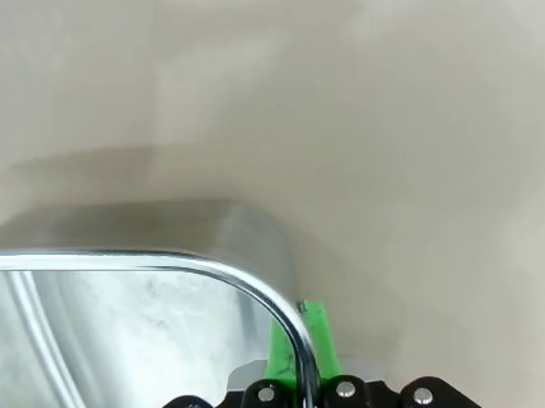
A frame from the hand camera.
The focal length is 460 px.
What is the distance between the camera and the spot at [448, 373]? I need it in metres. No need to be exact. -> 0.17 m
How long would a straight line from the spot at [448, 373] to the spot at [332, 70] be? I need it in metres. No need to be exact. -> 0.13 m
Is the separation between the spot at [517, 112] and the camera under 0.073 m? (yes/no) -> no
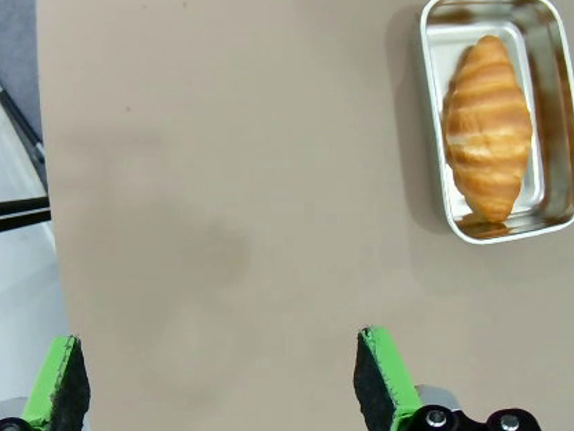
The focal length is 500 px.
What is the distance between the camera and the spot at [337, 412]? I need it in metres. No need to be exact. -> 0.42 m
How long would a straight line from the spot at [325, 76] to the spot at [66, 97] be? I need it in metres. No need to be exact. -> 0.22 m
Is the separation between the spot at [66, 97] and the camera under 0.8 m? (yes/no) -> yes
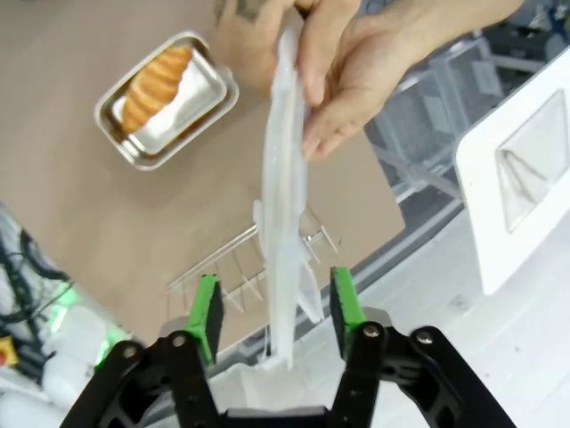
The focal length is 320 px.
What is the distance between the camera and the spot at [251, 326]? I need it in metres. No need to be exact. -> 0.66 m
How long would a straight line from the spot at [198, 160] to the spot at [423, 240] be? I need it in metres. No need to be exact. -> 1.67 m
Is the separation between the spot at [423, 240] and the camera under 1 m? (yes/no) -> no
